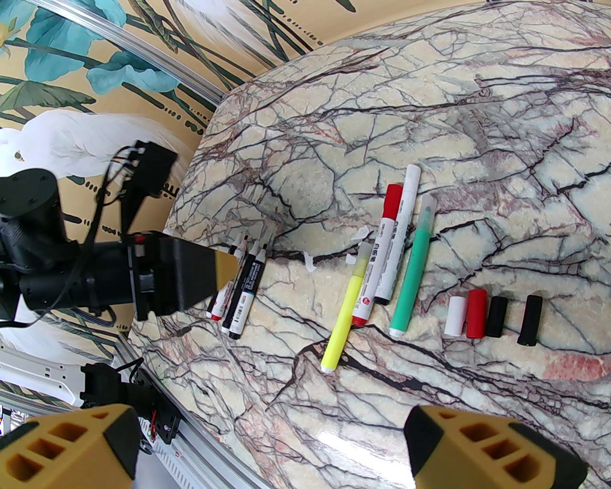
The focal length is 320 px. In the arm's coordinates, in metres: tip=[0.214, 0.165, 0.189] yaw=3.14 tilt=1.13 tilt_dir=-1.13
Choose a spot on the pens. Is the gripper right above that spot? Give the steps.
Pens: pixel (378, 267)
Where the gripper would land: (440, 387)
Gap right in the picture ≈ -0.041 m
Gap up in the picture ≈ 0.118 m
Picture right, in the arm's axes = (cos(yaw), sin(yaw)) = (cos(3.14), sin(3.14)) = (-1.000, 0.002)
Picture up, in the arm's axes = (-sin(yaw), cos(yaw)) = (-0.002, -1.000)
Move = gap right · picture right + gap up · picture up = -0.041 · (-1.000, 0.002) + 0.118 · (-0.002, -1.000) = (0.041, -0.118) m
Goal = tip + move = (0.214, 0.165) + (0.041, -0.118) = (0.255, 0.047) m
Length of the move = √(0.041² + (-0.118)²) = 0.125 m
Lined up (within 0.02 m)? 0.125 ≥ 0.02, so no
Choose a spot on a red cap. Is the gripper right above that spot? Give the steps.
Red cap: pixel (393, 200)
Where the gripper would land: (440, 387)
Gap right in the picture ≈ -0.012 m
Gap up in the picture ≈ 0.182 m
Picture right, in the arm's axes = (cos(yaw), sin(yaw)) = (cos(3.14), sin(3.14)) = (-1.000, 0.002)
Picture up, in the arm's axes = (-sin(yaw), cos(yaw)) = (-0.002, -1.000)
Move = gap right · picture right + gap up · picture up = -0.012 · (-1.000, 0.002) + 0.182 · (-0.002, -1.000) = (0.012, -0.182) m
Goal = tip + move = (0.214, 0.165) + (0.012, -0.182) = (0.226, -0.017) m
Length of the move = √(0.012² + (-0.182)²) = 0.182 m
Lined up (within 0.02 m)? 0.182 ≥ 0.02, so no
